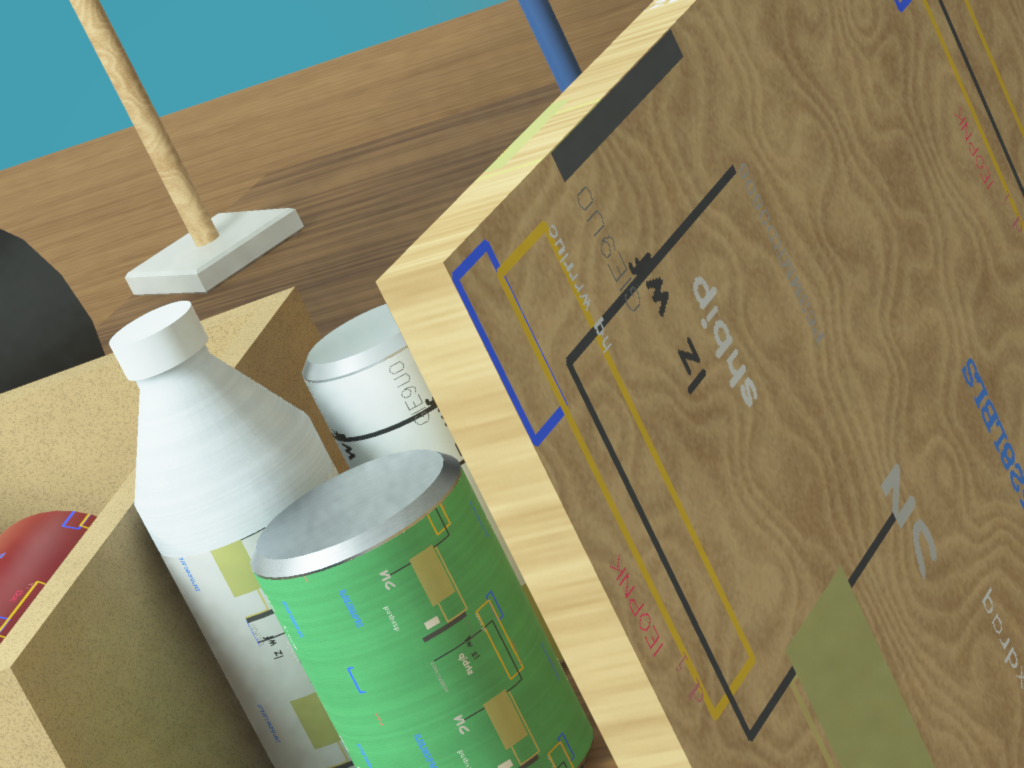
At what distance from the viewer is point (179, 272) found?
1.907m

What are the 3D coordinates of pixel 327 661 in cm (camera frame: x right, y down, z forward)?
(-5.8, 8.7, 108.5)

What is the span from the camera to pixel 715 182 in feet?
3.023

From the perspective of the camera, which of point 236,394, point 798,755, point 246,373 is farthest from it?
point 246,373

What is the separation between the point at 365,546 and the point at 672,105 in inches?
8.48

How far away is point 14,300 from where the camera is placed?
1514 millimetres

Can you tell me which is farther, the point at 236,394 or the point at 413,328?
the point at 236,394

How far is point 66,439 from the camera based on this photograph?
136.9 centimetres

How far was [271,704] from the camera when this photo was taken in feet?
3.800

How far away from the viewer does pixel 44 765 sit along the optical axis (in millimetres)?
1081

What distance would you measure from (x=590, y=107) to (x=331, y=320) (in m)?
0.864

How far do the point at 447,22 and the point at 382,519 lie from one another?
540.3 centimetres

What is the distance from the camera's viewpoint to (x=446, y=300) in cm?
81.3

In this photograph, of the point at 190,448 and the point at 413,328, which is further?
the point at 190,448

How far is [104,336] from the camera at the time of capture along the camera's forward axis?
1.913 meters

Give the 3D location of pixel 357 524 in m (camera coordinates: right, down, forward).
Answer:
(-0.048, 0.044, 1.077)

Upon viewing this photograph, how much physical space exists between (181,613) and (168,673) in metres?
0.028

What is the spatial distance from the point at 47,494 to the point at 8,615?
133 millimetres

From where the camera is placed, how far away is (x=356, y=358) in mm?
1157

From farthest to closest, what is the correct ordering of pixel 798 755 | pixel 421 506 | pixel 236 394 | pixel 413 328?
pixel 236 394
pixel 421 506
pixel 798 755
pixel 413 328

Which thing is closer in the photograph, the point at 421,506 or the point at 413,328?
the point at 413,328

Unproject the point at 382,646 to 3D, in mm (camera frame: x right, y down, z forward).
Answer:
(-40, 81, 1075)

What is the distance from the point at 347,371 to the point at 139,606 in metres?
0.104
